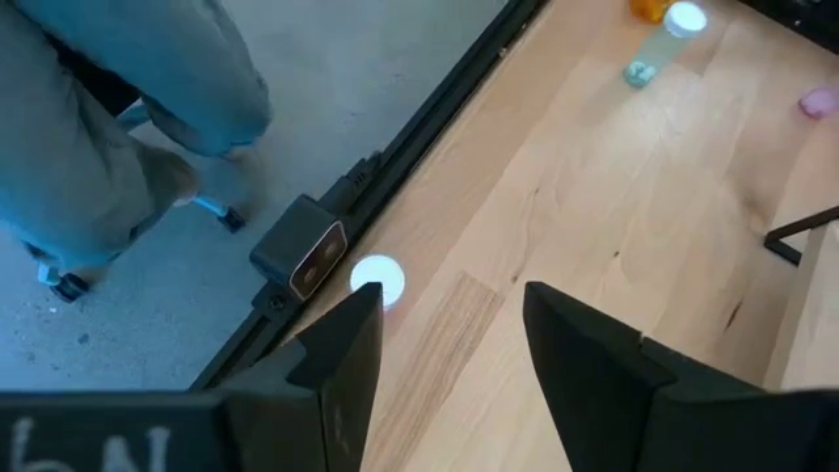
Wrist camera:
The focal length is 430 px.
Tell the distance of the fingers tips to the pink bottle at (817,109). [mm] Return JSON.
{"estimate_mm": 425}

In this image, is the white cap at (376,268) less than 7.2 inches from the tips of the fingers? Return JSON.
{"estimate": true}

